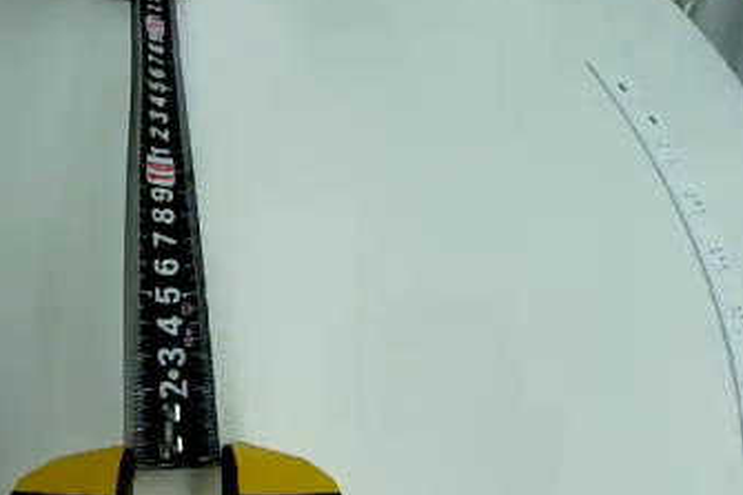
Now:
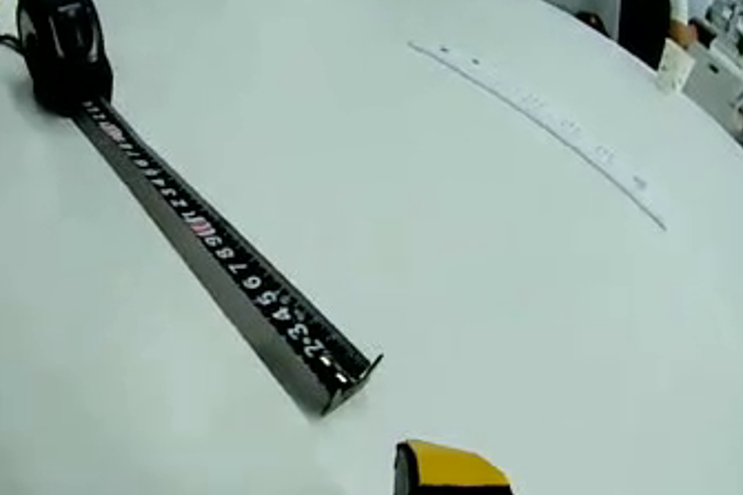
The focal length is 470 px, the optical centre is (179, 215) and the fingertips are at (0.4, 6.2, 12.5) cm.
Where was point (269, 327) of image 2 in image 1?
[139, 335]
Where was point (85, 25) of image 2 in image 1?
out of view
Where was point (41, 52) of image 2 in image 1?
out of view
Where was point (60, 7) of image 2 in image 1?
out of view
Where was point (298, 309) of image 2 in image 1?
[192, 330]
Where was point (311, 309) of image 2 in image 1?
[205, 340]
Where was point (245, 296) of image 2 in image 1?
[140, 282]
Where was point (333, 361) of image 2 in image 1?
[181, 419]
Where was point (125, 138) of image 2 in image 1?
[163, 40]
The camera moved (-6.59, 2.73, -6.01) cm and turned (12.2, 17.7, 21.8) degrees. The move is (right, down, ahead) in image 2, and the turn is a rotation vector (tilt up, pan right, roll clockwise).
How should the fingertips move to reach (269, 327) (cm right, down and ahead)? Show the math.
In image 1: (139, 335)
Lens distortion: small
With the camera's turn undone = (139, 335) rotated by (-12.2, -17.7, -21.8) degrees = (55, 497)
Shift in x = 55 - 269 = -214 px
Pixels from centre = 55 - 179 = -124 px
Depth = (focal length * move right - pixels from centre * move ahead) / shift = (470 * (-6.59) - (-124) * (-6.01)) / (-214) = (-3097.3 - 745.24) / (-214) = -3842.54 / (-214) = 18.0 cm
Right of the camera ~ 3.5 cm
Down from the camera ~ 4.4 cm
From the fingertips = (right, down, depth) - fingertips = (3.5, 4.4, 18.0) - (0.4, 6.2, 12.5) = (3.1, -1.8, 5.5) cm
Between the fingers? no
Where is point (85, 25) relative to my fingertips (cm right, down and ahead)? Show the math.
In image 1: out of view, so can't triangulate
Estimated depth ~ 28.5 cm
Right of the camera ~ -6.2 cm
Down from the camera ~ -12.4 cm
From the fingertips = (right, down, depth) - fingertips = (-6.2, -12.4, 28.5) - (0.4, 6.2, 12.5) = (-6.6, -18.6, 16.0) cm
Between the fingers? no
